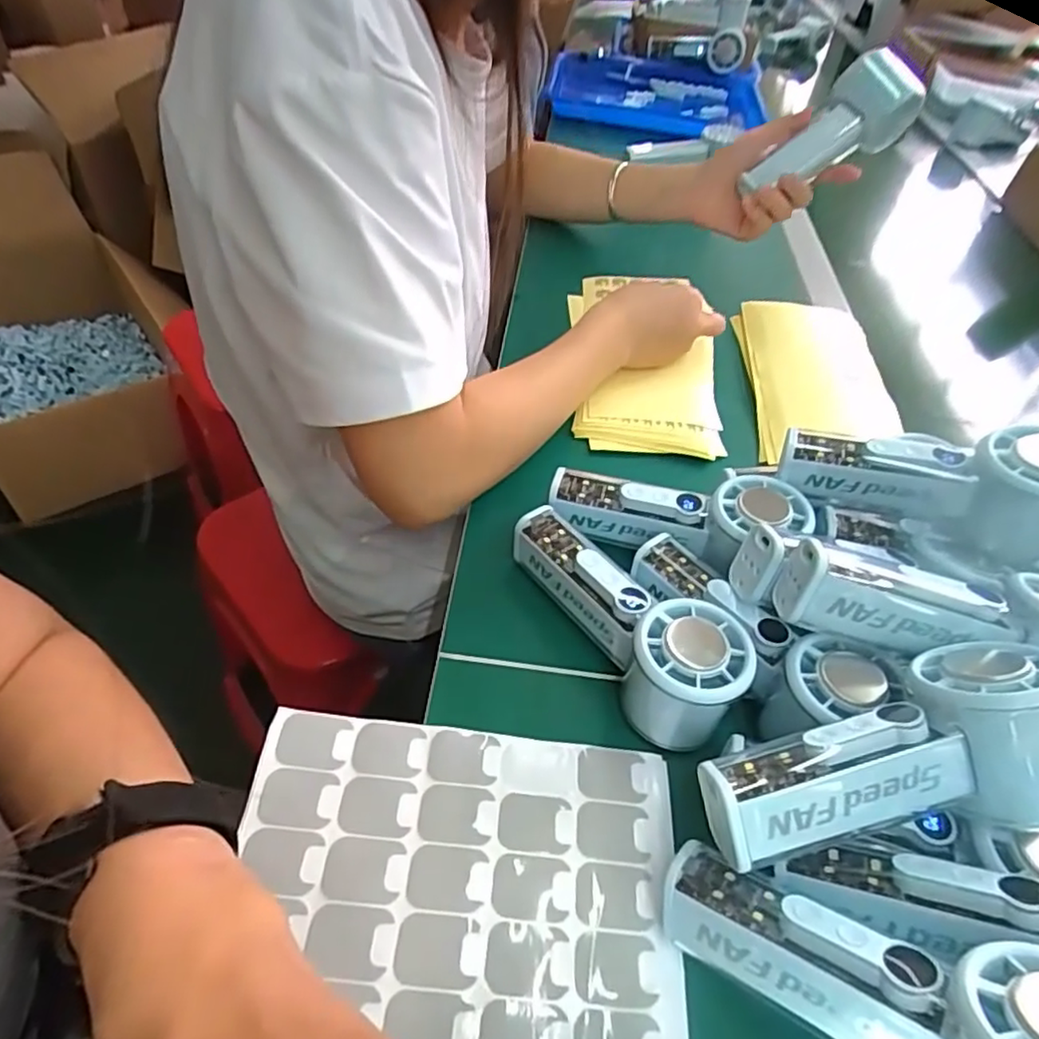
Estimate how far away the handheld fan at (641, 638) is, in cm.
34.8
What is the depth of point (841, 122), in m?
0.55
